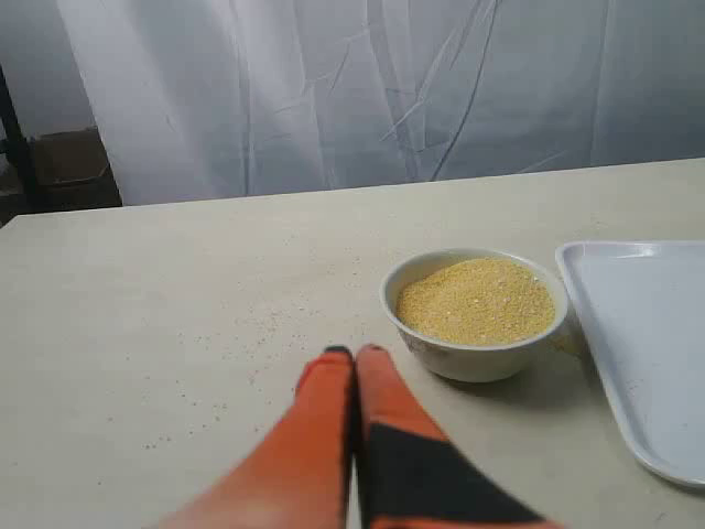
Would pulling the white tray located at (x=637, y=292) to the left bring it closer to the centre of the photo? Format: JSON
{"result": "yes"}

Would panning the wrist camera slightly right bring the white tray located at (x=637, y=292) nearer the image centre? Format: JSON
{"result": "yes"}

